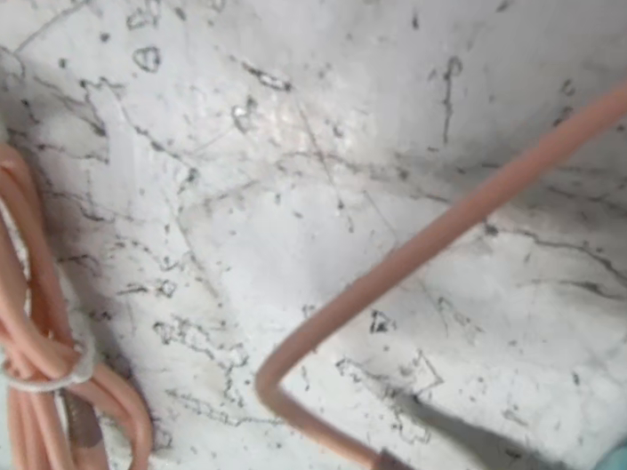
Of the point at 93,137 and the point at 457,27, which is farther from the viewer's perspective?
the point at 93,137

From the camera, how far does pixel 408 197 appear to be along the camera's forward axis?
0.335ft

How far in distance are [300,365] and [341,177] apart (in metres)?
0.045

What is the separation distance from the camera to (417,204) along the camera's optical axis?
0.102 meters

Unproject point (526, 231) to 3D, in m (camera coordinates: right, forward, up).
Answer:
(0.036, 0.095, 0.001)

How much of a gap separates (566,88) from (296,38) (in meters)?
0.044

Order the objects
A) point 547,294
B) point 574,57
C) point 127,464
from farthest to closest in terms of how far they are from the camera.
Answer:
point 127,464
point 547,294
point 574,57

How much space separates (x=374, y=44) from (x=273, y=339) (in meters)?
0.065

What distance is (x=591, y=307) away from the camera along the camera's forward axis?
0.097 meters

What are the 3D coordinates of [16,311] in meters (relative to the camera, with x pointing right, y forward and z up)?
(-0.054, 0.133, -0.013)

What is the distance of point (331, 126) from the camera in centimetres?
10.2

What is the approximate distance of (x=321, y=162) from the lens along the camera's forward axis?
0.349ft

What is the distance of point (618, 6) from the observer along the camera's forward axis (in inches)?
2.86

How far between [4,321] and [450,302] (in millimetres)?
86

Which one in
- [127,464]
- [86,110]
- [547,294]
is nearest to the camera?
[547,294]

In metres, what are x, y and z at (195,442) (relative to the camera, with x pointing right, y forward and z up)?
(-0.026, 0.162, -0.046)

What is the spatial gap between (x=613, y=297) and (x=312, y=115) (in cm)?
5.9

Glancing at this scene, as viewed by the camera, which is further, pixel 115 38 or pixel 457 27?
pixel 115 38

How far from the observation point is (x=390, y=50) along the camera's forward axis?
91 millimetres

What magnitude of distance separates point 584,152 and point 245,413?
0.321 ft

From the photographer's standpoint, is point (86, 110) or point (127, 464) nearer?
point (86, 110)

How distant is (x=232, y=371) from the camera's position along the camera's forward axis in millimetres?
143

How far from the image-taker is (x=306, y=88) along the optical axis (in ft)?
0.331
